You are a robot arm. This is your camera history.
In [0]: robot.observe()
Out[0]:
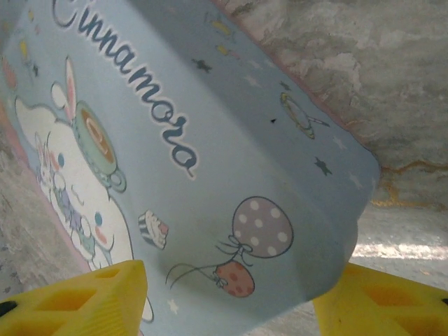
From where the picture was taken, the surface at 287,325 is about 6 inches away.
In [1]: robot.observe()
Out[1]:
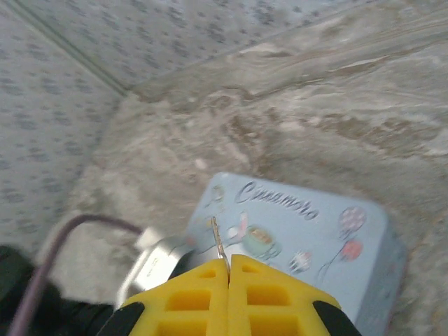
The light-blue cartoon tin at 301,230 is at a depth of 8 inches.
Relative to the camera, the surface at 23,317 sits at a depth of 7 inches.
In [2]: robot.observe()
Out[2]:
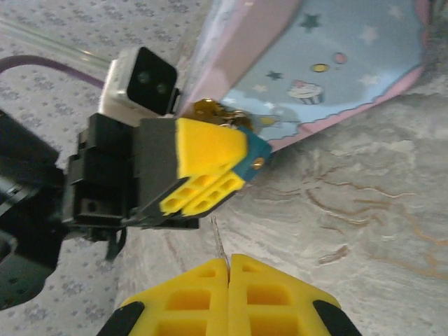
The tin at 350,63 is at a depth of 5 inches.
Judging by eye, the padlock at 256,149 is 6 inches from the camera.
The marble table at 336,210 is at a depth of 7 inches.
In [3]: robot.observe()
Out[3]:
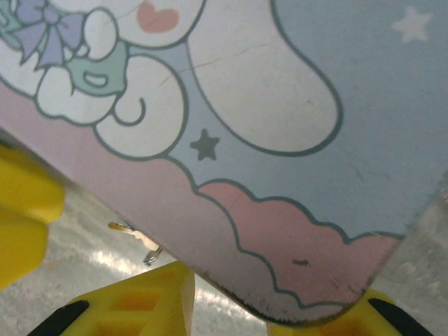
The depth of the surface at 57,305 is 6 inches.
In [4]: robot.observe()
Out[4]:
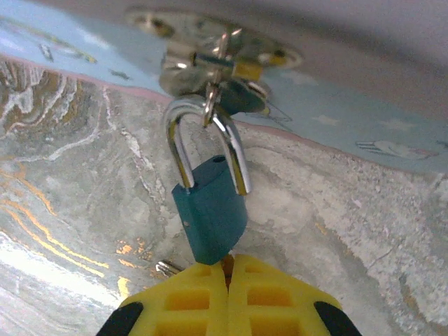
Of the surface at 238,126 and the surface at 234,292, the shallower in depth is the surface at 234,292.
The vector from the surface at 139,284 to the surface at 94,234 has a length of 1 inch.
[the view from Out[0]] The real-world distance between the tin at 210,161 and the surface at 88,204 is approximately 3 inches.
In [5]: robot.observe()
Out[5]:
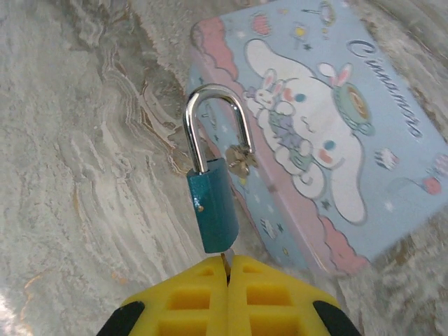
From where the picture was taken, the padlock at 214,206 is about 3 inches away.
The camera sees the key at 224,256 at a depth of 3 inches.
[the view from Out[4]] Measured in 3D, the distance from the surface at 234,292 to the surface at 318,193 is 2 inches.
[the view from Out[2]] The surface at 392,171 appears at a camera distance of 6 inches.
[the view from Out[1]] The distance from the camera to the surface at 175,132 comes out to 21 inches.
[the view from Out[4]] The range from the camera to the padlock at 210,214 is 3 inches.
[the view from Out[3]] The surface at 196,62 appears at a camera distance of 2 inches.
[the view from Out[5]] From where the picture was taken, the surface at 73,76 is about 9 inches away.
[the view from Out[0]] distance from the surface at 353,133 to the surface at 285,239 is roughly 3 inches
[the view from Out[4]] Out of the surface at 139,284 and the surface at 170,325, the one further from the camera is the surface at 139,284.
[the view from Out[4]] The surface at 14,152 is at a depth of 4 inches.
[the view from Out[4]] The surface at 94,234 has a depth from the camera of 4 inches.
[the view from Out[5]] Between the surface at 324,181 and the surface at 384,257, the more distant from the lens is the surface at 384,257.
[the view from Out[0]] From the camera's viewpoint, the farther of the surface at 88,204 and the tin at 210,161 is the surface at 88,204.
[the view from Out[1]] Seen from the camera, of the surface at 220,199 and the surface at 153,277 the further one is the surface at 220,199.
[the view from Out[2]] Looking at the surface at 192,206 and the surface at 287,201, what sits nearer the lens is the surface at 192,206.
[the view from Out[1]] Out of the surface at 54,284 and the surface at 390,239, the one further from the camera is the surface at 54,284.
